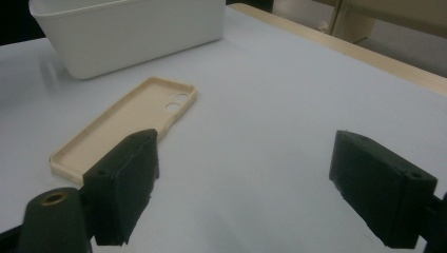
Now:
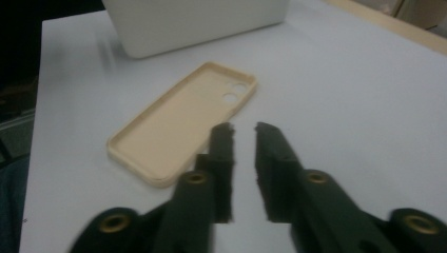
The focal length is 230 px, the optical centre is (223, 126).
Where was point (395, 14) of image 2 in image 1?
[333, 29]
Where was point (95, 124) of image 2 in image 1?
[38, 144]
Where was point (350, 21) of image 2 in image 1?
[280, 34]
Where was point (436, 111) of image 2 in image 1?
[346, 101]
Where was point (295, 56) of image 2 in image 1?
[233, 66]
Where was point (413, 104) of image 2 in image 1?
[329, 98]
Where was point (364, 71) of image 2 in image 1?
[290, 74]
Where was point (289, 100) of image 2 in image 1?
[226, 104]
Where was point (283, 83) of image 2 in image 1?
[221, 90]
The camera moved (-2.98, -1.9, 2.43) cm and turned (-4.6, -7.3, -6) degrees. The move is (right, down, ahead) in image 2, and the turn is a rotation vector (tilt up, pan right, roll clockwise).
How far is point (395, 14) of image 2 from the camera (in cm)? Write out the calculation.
In image 1: (333, 29)
Lens distortion: small
Without the rotation = (333, 29) rotated by (4.6, 7.3, 6) degrees = (389, 13)
Parallax in x = 389 - 395 = -6 px, too small to triangulate
Depth by eye ≈ 148.2 cm
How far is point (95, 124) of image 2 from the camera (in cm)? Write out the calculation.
In image 1: (38, 144)
Lens distortion: small
Without the rotation = (38, 144) rotated by (4.6, 7.3, 6) degrees = (82, 108)
Parallax in y = 108 - 124 = -16 px
Pixels from centre = 108 - 126 = -18 px
Depth = (focal length * move down - pixels from centre * move ahead) / parallax = (230 * (-1.9) - (-18) * 2.43) / (-16) = (-437 - (-43.74)) / (-16) = -393.26 / (-16) = 24.6 cm
